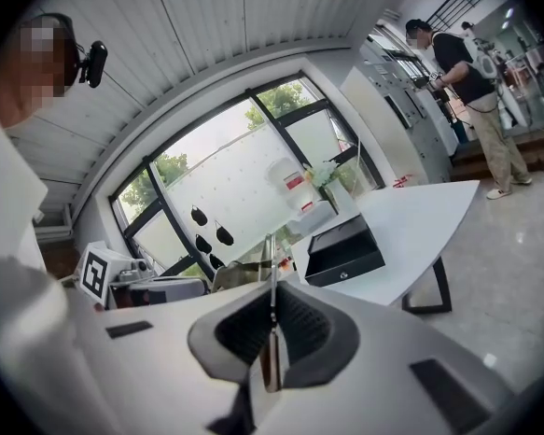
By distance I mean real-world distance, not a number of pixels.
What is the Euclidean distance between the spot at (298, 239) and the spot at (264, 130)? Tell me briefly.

That's roughly 1.5 m.

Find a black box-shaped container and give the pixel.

(344, 249)

